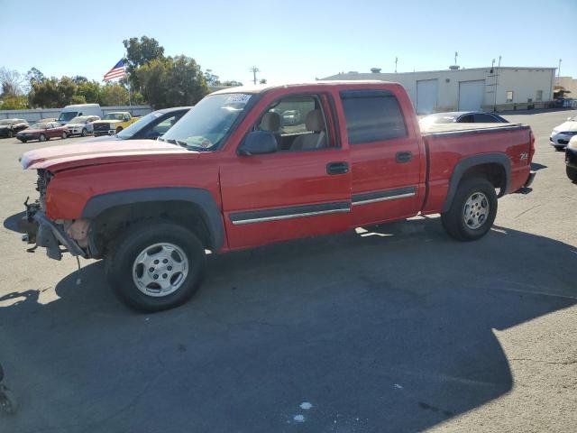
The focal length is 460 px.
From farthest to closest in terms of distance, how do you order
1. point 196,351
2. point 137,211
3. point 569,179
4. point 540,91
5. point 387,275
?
point 540,91 → point 569,179 → point 387,275 → point 137,211 → point 196,351

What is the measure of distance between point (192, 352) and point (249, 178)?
164cm

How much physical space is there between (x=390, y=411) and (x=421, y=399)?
25cm

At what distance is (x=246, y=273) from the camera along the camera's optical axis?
518 cm

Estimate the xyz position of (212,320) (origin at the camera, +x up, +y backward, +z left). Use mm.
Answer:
(-915, -4051, 669)

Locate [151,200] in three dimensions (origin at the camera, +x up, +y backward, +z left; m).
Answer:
(0.13, -3.92, 1.17)

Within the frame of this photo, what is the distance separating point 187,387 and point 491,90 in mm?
53718

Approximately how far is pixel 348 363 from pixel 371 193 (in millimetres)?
2195

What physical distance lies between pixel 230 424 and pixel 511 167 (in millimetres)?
5179

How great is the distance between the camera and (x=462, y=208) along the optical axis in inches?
231

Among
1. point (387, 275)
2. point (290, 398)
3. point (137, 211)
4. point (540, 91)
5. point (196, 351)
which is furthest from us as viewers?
point (540, 91)

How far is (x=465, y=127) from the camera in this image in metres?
6.28

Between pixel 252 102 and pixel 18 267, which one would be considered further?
pixel 18 267

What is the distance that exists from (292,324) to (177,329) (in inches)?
38.5

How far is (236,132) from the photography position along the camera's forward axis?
432cm

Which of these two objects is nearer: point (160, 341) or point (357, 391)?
point (357, 391)

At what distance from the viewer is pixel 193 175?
407 centimetres

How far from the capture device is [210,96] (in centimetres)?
546

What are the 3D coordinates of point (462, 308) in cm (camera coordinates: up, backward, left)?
(-83, -419, -158)

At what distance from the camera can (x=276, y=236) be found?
15.1ft

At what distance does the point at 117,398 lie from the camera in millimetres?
3000

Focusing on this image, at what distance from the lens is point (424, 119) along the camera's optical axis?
1156 centimetres

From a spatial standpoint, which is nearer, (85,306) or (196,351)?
(196,351)
